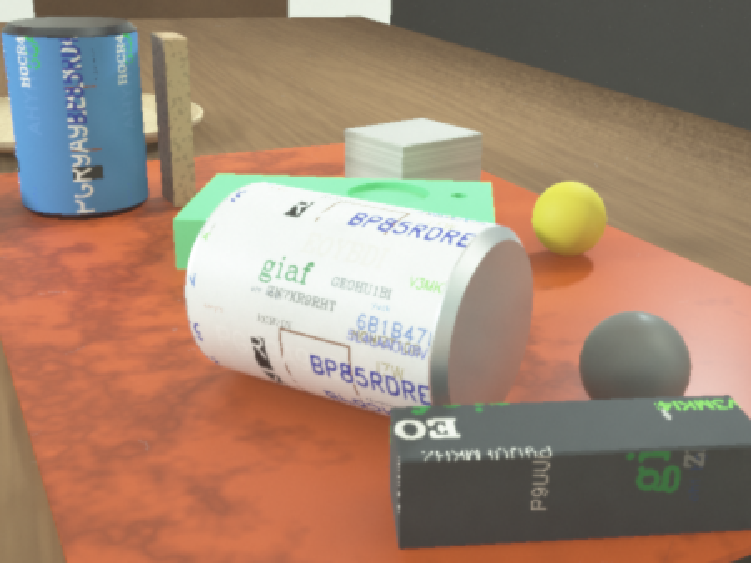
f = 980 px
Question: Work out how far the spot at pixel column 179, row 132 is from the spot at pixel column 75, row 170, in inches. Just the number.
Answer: 2.5

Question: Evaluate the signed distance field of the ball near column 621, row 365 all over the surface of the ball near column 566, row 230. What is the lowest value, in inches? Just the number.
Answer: 5.7

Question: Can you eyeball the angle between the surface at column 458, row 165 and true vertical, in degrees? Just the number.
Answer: 0

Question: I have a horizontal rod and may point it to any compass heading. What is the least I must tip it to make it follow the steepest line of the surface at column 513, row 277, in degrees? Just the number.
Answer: 90

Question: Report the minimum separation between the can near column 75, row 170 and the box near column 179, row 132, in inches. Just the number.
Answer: 0.3

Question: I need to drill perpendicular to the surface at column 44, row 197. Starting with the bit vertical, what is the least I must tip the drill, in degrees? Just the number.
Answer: 90

